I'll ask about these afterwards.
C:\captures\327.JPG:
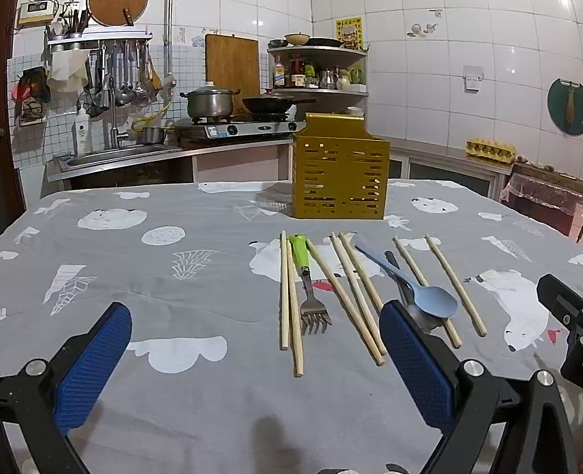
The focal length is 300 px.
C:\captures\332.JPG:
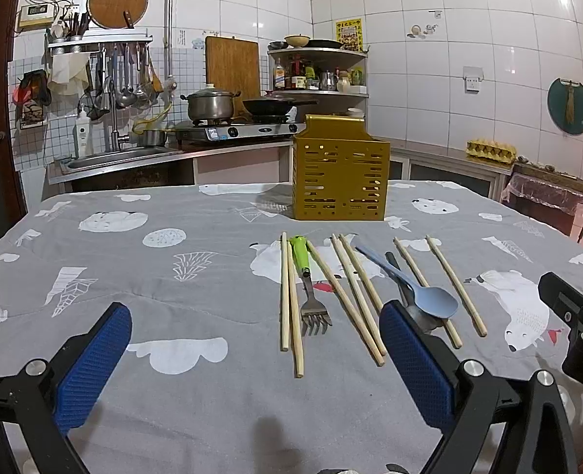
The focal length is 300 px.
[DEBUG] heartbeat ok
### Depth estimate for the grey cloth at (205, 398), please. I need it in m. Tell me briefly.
About 0.172 m.

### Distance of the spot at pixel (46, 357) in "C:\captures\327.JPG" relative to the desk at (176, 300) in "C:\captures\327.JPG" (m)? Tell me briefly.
About 0.134 m apart.

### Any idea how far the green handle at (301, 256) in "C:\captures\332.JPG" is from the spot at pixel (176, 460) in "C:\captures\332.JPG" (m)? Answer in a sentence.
It comes to 0.264 m.

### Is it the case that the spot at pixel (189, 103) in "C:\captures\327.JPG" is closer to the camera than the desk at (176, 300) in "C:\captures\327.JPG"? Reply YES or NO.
NO

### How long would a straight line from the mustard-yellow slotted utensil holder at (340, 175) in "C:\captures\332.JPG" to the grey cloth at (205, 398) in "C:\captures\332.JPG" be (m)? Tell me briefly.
Roughly 0.378 m.

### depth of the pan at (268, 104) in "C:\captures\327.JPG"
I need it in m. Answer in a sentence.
The depth is 1.635 m.

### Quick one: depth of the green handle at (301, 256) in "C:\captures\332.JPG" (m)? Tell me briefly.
0.358 m, roughly.

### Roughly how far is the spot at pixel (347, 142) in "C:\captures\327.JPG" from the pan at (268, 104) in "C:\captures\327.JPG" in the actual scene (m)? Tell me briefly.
Straight line: 1.361 m.

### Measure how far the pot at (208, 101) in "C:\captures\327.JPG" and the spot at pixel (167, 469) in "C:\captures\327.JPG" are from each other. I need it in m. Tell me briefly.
Somewhere around 1.539 m.

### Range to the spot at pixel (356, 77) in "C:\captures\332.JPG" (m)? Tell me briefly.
Estimated at 2.045 m.

